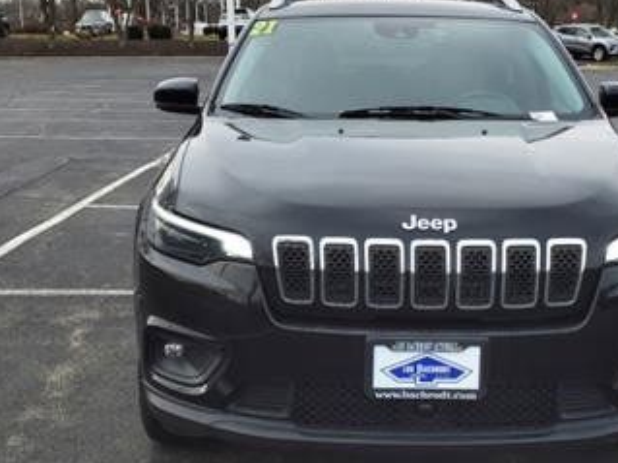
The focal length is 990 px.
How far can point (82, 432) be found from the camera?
13.5ft

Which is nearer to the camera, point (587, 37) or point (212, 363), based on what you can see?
point (212, 363)

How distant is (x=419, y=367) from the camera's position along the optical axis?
2.96 meters

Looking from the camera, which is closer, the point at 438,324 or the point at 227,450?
the point at 438,324

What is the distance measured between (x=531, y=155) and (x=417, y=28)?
5.05 ft

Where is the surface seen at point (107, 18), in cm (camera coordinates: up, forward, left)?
(1569, 7405, 1478)

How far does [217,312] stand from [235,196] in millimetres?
394

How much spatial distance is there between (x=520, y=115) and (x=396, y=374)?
168cm

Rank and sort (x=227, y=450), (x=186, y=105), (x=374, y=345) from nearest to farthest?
(x=374, y=345), (x=227, y=450), (x=186, y=105)

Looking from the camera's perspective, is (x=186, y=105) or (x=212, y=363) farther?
(x=186, y=105)

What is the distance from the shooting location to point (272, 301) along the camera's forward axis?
3.03 metres

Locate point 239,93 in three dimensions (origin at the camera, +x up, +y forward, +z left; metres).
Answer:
(0.61, 4.42, 0.31)

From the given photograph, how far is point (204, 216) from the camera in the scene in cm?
322

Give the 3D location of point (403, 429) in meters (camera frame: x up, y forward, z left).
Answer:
(-0.61, 3.04, -0.29)

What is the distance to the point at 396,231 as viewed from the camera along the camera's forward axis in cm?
299

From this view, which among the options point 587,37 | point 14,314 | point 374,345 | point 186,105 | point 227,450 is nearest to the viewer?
point 374,345

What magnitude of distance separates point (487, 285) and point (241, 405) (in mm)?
855

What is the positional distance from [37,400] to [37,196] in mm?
5421

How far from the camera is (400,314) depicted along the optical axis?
9.75 feet

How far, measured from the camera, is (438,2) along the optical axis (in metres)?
5.35

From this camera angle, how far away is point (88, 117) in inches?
713

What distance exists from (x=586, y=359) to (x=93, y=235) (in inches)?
213

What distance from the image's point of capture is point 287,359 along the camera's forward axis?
301 centimetres
